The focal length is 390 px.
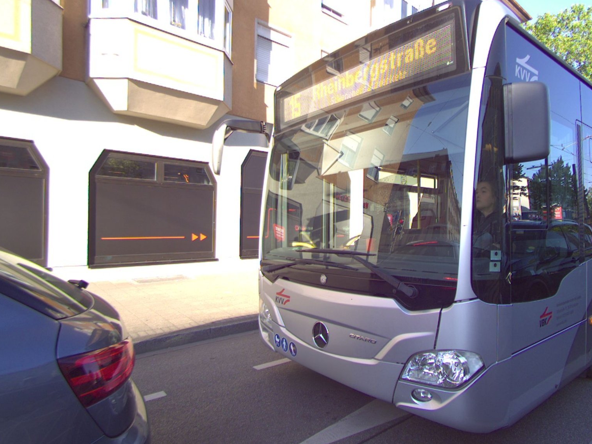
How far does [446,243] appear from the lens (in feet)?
7.83

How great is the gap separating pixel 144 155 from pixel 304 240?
612 cm

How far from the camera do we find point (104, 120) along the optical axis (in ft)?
27.9

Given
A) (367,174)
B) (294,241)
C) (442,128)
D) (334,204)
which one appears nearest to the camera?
(442,128)

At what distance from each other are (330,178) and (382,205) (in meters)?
1.19

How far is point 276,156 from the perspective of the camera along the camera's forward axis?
386cm

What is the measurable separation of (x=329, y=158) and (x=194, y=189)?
6960 millimetres

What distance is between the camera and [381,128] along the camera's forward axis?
3.06m

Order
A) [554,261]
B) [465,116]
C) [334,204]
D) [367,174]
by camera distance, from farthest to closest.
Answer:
[367,174], [334,204], [554,261], [465,116]

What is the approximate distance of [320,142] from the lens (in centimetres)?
357

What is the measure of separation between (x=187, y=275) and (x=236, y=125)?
615 centimetres

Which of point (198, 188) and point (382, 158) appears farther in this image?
point (198, 188)

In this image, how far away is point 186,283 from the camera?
8319 millimetres

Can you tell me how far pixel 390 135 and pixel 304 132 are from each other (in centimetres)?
95

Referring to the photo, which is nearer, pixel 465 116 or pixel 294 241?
pixel 465 116

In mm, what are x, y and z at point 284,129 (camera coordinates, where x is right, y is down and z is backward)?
(-114, -907, -3946)

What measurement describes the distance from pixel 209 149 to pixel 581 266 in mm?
8580

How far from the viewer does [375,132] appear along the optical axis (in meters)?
3.11

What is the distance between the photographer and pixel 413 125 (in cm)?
283

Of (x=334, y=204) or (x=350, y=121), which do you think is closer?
(x=350, y=121)

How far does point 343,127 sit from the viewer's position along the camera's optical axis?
3.33 m

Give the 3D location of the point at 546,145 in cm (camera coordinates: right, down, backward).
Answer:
(161, -47, -240)

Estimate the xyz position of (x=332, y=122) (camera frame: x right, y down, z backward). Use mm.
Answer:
(311, -821, -3294)
